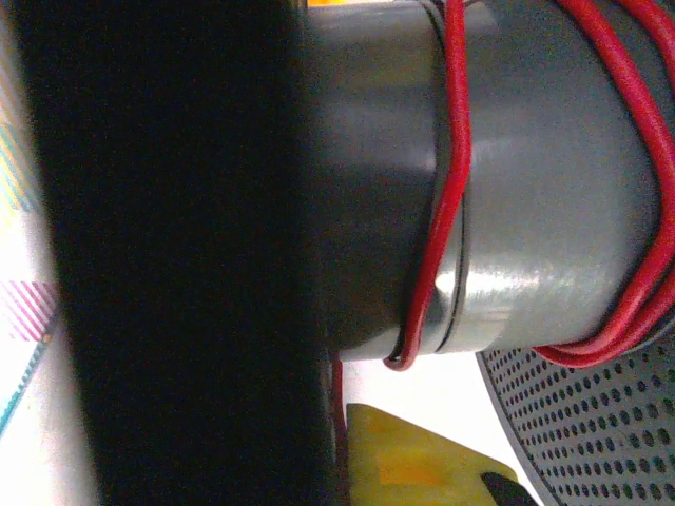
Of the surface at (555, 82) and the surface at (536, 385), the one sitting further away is the surface at (536, 385).
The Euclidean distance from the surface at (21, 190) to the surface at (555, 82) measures 540 mm.
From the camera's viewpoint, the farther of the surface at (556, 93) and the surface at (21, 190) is the surface at (21, 190).
